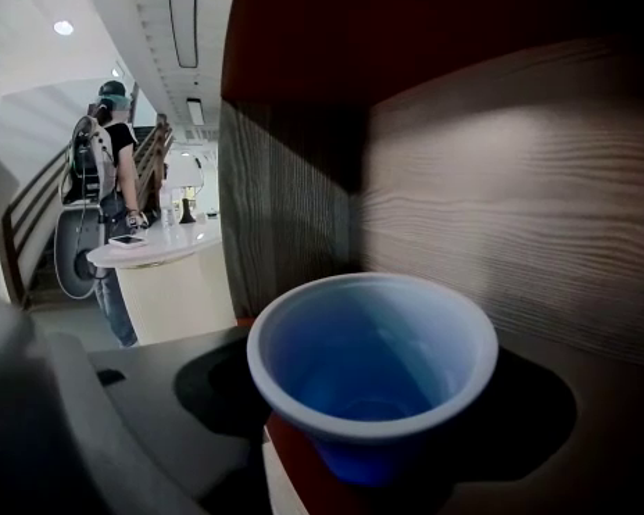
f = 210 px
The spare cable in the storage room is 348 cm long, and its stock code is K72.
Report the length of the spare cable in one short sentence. The spare cable is 348 cm long.
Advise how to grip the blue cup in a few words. Gently, without squeezing the sides.
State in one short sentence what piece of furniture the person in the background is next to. The person is next to a white table with a rounded end.
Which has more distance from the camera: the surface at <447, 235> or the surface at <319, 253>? The surface at <319, 253> is the farther one.
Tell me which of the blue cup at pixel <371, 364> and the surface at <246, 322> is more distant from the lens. The surface at <246, 322> is the farther one.
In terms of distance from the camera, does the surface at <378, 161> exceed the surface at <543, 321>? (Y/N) Y
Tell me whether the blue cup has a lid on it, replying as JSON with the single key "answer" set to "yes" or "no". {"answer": "no"}
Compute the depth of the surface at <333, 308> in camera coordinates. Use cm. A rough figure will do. It's about 11 cm away.
